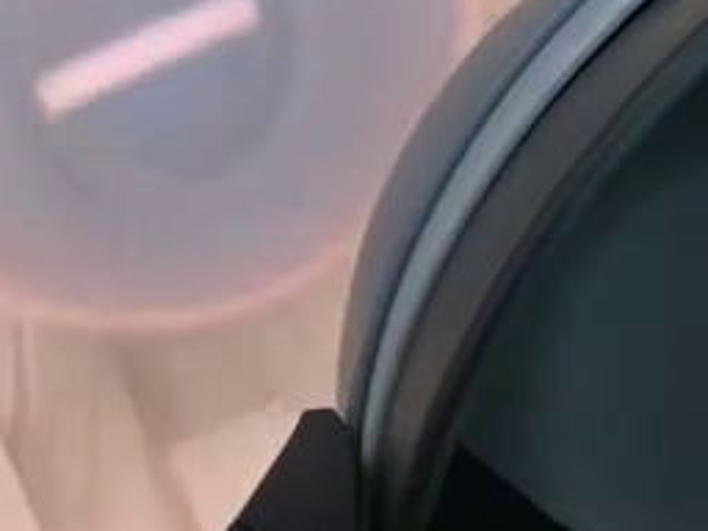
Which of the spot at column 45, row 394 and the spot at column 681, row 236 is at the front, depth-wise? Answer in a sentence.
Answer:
Weighing the spot at column 45, row 394 against the spot at column 681, row 236 for camera distance, the nearer is the spot at column 681, row 236.
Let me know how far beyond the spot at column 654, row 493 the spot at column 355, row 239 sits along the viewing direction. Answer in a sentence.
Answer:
From the viewpoint, the spot at column 355, row 239 is farther than the spot at column 654, row 493 by approximately 0.170 metres.
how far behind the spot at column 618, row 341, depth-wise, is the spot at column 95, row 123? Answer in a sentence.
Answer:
Depth-wise, the spot at column 95, row 123 exceeds the spot at column 618, row 341 by 0.173 metres.
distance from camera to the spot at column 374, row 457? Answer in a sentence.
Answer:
The spot at column 374, row 457 appears at a camera distance of 0.090 metres.
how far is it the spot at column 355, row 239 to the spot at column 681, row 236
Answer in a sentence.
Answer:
Going straight from the spot at column 355, row 239 to the spot at column 681, row 236 covers 0.184 metres.
